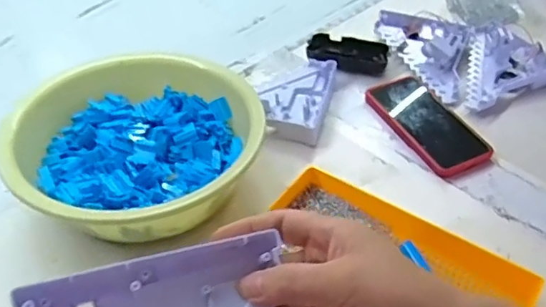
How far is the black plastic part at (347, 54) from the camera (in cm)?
72.9
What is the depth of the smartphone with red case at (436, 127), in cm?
64.6
